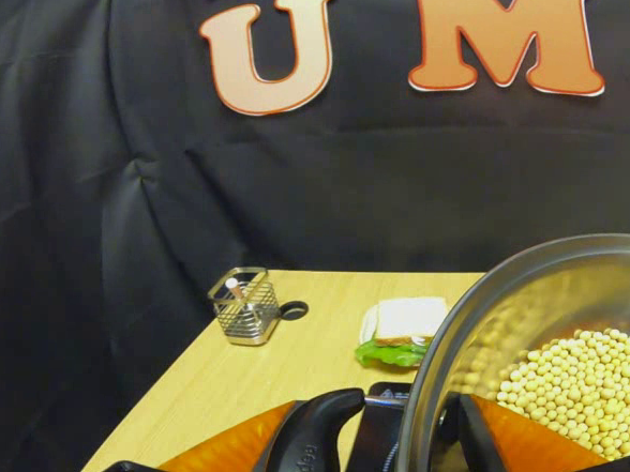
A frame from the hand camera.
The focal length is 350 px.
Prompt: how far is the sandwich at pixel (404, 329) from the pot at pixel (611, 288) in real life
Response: 312 mm

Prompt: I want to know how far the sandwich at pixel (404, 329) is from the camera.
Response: 431 mm

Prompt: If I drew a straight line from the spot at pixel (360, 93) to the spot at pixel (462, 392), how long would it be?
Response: 620 mm

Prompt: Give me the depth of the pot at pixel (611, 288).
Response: 143 mm

